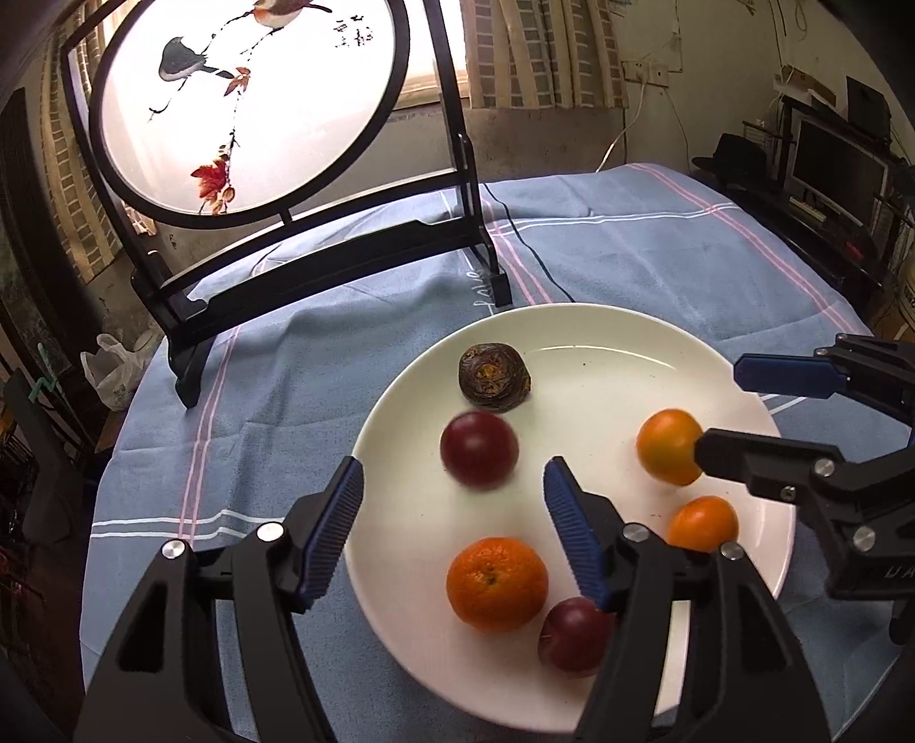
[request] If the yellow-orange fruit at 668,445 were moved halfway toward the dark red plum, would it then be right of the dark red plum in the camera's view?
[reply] yes
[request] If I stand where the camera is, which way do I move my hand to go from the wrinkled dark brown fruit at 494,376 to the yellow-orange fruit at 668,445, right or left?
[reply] right
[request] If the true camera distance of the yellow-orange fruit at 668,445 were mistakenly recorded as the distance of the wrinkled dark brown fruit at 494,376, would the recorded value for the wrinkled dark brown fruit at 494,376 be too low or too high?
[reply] too low
